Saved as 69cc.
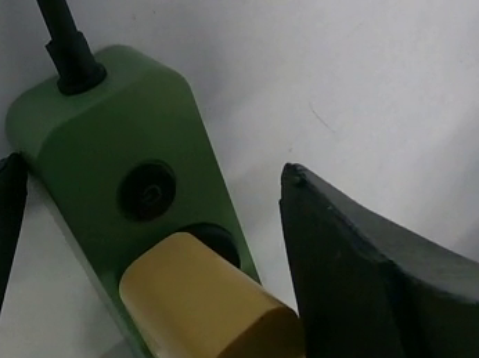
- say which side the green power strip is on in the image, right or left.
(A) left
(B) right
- (A)
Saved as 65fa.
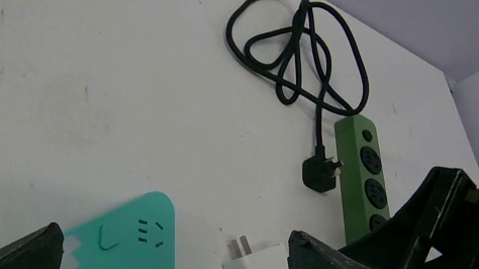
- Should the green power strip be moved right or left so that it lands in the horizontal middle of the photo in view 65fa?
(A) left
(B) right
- (A)
